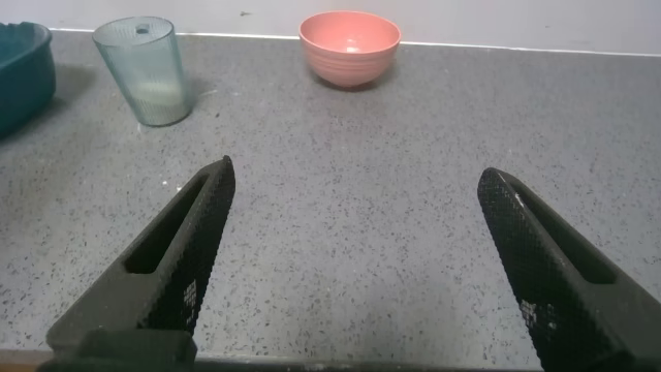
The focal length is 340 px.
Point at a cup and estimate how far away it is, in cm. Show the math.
Location: (143, 70)
Edge pixels: (115, 81), (181, 60)
Size in pixels = √((181 - 115)² + (81 - 60)²) = 69 px
Real size ≈ 7.6 cm
Distance = focal length · real size / size in pixels = 340 · 7.6 / 69 = 37.4 cm
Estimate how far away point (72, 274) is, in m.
0.283
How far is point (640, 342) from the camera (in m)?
0.060
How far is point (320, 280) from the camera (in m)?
0.286
